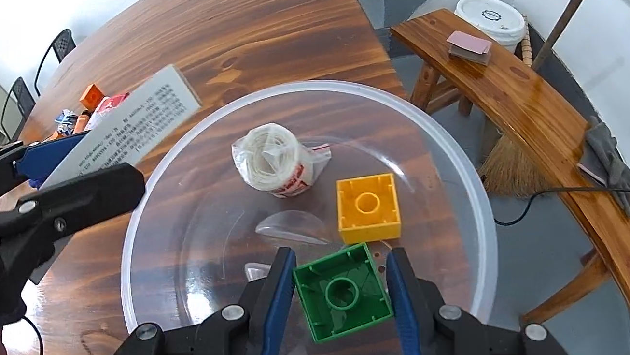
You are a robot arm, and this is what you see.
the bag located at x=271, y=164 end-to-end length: 5.6 cm
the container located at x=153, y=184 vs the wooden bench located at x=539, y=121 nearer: the container
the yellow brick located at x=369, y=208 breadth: 3.3 cm
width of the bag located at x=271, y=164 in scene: 3.7 cm
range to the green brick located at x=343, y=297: 10.6 cm
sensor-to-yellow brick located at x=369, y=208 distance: 16.0 cm
